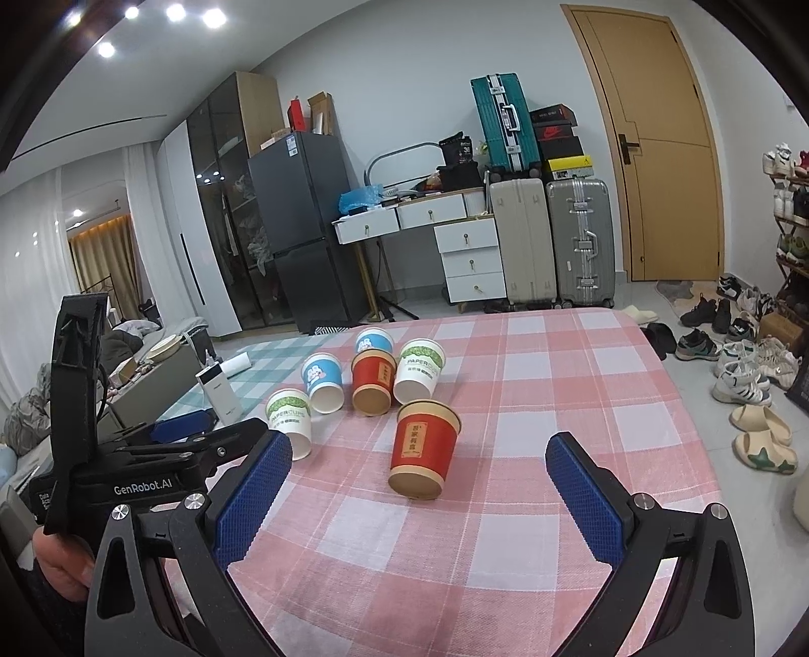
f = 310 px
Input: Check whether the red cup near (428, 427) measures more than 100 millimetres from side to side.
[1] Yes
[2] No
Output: [2] No
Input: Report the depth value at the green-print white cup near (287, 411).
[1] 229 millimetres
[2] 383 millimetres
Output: [2] 383 millimetres
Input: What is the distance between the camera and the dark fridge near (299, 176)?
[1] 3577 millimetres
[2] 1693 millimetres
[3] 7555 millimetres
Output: [2] 1693 millimetres
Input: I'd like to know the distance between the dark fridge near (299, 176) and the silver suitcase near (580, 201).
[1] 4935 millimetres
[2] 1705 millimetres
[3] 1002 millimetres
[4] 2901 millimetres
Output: [2] 1705 millimetres
